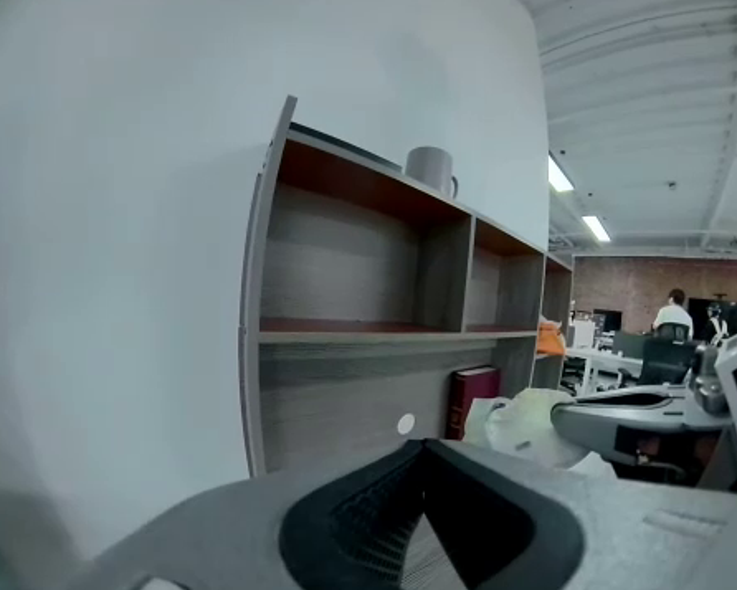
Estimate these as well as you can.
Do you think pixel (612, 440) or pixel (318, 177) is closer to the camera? pixel (612, 440)
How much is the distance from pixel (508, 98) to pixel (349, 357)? 955 millimetres
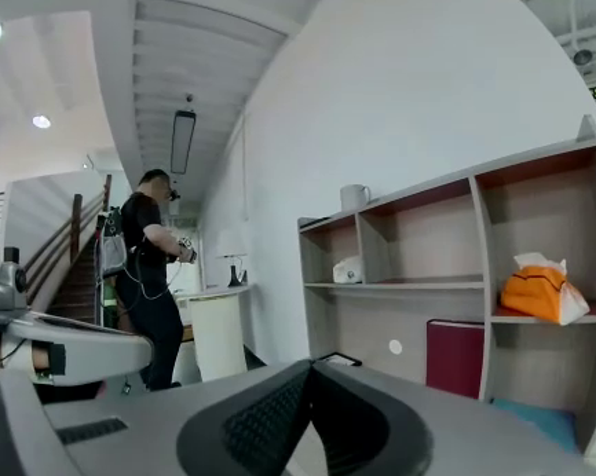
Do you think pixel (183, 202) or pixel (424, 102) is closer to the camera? pixel (424, 102)
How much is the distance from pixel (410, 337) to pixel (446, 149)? 561 millimetres
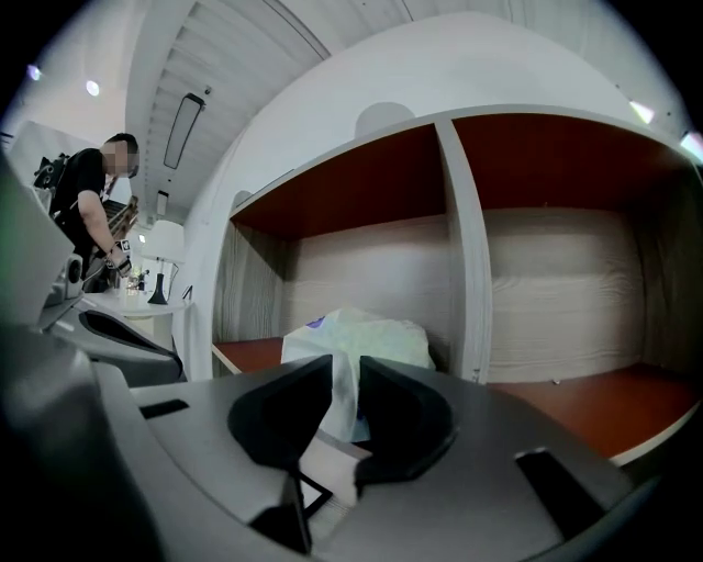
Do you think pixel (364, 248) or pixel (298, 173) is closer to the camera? pixel (298, 173)
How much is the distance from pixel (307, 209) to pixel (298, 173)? 67 millimetres
